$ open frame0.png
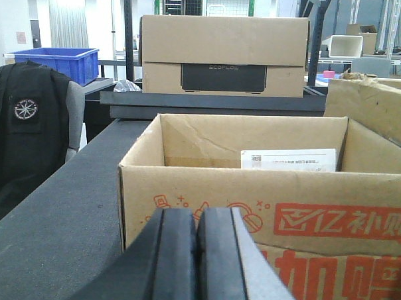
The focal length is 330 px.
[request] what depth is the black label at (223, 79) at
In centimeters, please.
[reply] 98.9
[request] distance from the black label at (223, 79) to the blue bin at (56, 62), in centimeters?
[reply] 80.8
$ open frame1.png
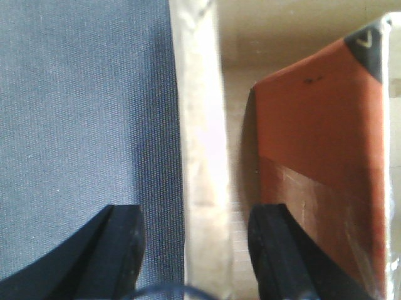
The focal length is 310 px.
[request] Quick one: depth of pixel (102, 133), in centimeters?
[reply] 24.6
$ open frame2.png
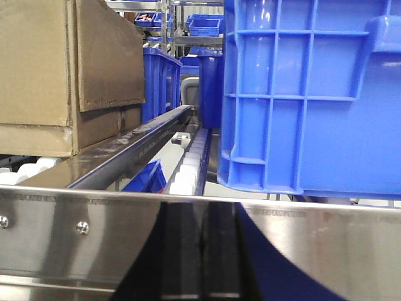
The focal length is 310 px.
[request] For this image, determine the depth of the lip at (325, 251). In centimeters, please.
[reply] 21.0
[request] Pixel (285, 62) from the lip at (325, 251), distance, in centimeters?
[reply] 14.6
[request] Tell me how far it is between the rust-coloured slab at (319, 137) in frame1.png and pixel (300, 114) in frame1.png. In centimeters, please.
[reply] 1.8
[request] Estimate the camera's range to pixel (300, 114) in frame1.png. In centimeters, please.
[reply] 13.7
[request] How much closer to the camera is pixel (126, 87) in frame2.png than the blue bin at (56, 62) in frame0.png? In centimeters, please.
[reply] 82.9
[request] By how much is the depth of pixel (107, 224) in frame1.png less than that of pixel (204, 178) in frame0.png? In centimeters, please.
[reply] 11.9
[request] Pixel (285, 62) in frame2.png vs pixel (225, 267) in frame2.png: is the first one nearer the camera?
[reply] no
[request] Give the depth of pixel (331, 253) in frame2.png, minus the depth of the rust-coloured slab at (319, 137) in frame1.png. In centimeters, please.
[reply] 8.8
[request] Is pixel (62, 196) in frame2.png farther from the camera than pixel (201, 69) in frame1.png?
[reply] yes
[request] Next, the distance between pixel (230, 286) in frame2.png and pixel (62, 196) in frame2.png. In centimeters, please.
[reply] 17.6
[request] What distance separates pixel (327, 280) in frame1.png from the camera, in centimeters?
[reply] 7.3
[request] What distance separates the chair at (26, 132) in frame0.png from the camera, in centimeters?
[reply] 101.4
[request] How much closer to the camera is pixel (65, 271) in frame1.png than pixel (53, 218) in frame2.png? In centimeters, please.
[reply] 14.4
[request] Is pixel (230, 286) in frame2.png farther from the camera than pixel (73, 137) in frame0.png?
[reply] no
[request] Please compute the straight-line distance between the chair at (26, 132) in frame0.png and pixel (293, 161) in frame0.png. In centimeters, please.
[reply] 92.0
